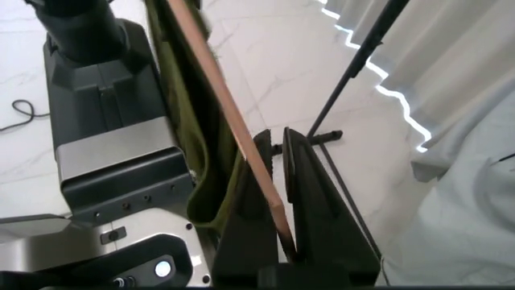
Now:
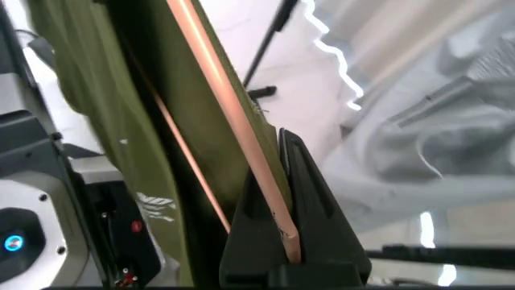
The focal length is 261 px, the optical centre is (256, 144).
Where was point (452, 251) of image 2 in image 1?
out of view
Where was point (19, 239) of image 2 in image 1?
[168, 266]
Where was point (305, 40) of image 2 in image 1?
[366, 86]
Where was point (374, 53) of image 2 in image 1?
[444, 94]
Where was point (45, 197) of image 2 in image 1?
[191, 227]
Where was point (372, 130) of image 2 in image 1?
[475, 171]
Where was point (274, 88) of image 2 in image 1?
[340, 132]
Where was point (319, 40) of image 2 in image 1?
[380, 85]
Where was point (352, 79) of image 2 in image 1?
[417, 122]
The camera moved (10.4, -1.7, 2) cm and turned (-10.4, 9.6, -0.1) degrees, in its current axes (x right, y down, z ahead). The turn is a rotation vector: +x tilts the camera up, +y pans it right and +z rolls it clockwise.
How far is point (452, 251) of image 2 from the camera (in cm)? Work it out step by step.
Same point in image 1: out of view, so can't triangulate
Depth: about 50.4 cm
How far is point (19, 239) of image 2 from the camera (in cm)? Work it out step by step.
Same point in image 1: (168, 266)
Lens distortion: too large to triangulate
Depth: about 27.6 cm
